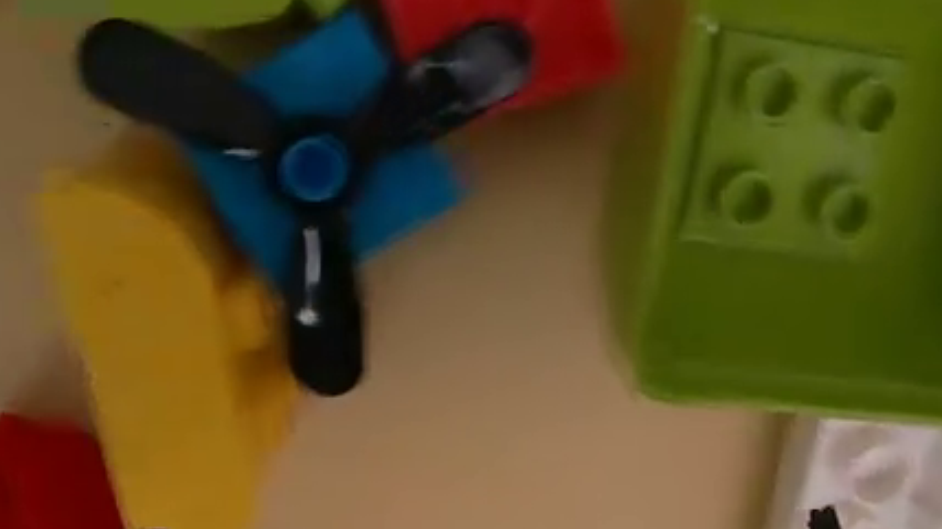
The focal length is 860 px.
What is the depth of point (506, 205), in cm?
15.3
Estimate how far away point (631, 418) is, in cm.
16.6
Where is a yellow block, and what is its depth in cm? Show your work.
Pixel: (170, 319)
Endpoints: (91, 384), (278, 329)
Span in the image = √((278 - 91)² + (384 - 329)²) = 195 px
Actual span ≈ 2.7 cm
Distance from the camera = focal length × actual span / span in the image = 860 × 2.7 / 195 = 11.9 cm
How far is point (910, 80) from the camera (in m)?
0.13
